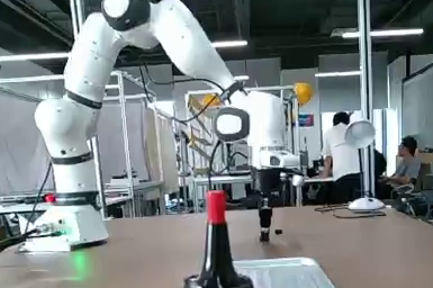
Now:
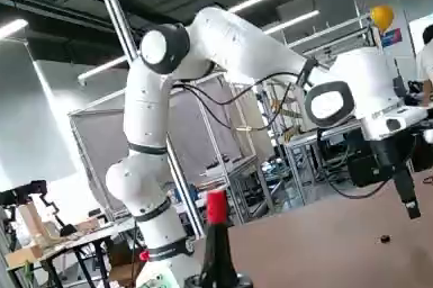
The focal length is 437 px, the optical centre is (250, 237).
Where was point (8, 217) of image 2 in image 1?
out of view
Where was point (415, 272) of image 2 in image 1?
[300, 248]
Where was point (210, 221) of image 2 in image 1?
moved
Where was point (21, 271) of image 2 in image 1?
out of view
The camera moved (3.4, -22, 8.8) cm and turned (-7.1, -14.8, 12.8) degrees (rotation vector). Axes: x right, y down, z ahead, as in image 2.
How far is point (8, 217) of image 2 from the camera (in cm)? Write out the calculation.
Same point in image 1: out of view, so can't triangulate
Depth by eye ≈ 335.1 cm
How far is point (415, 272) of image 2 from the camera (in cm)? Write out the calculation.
Same point in image 1: (300, 248)
Lens distortion: small
Without the rotation = (300, 248) rotated by (7.1, 14.8, -12.8) degrees = (416, 167)
Shift in y = 167 − 272 = -105 px
Pixels from centre = 167 − 237 = -70 px
Depth = (focal length × move down − pixels from centre × move ahead) ÷ shift = (437 × (-22) − (-70) × 8.8) ÷ (-105) = (-9614 − (-616)) ÷ (-105) = -8998 ÷ (-105) = 85.7 cm
